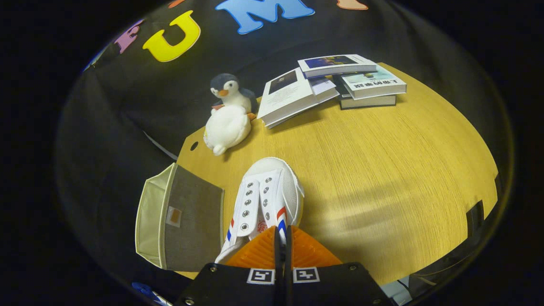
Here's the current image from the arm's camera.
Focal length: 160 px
- Estimate the camera's range to the yellow wooden worktop at column 379, row 179. In centimeters, please. Leave out the unit.
= 23.9
- Estimate the camera's range to the spot at pixel column 320, row 133. In centimeters, please. Leave out the unit.
= 37.4
- Estimate the camera's range to the spot at pixel column 399, row 190. In centimeters, please. Leave out the unit.
= 20.5
